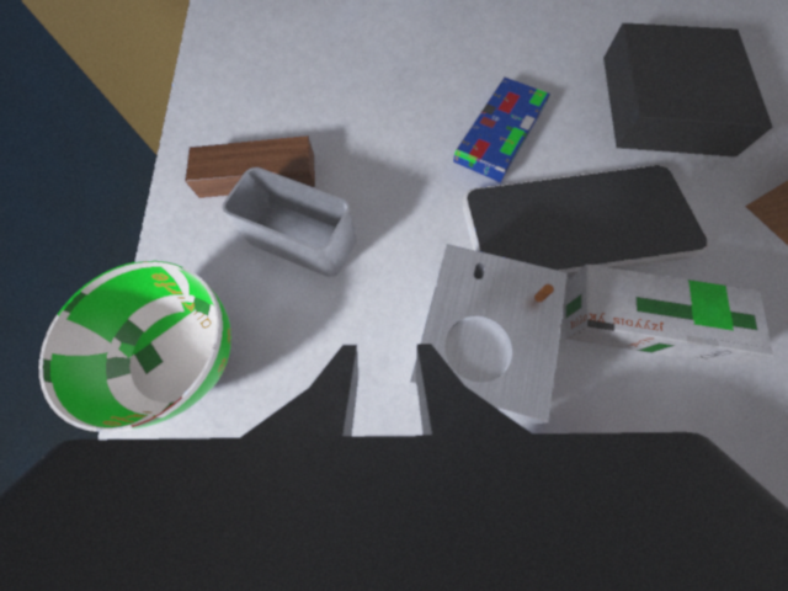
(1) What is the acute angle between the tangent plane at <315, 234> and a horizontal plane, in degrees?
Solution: Roughly 0°
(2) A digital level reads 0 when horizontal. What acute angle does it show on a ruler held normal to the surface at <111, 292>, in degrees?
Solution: Roughly 10°
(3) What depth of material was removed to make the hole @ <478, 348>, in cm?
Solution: Roughly 0.5 cm
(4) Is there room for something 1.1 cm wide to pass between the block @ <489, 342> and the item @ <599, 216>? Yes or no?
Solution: No
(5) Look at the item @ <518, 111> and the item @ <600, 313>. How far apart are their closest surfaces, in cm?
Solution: Roughly 8.2 cm
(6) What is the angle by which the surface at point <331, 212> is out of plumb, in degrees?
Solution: Roughly 0°
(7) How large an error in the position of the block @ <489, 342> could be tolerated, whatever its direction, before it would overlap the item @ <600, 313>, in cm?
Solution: Roughly 1.9 cm
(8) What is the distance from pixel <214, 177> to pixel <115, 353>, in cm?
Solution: Roughly 12.0 cm
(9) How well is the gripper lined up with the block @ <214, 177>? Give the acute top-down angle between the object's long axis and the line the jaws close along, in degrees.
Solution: Roughly 6°
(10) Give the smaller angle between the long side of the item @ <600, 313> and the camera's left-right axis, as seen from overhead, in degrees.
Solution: Roughly 10°
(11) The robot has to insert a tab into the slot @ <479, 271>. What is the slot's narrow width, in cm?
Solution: Roughly 0.5 cm
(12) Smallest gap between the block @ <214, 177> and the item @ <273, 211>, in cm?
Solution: Roughly 1.0 cm
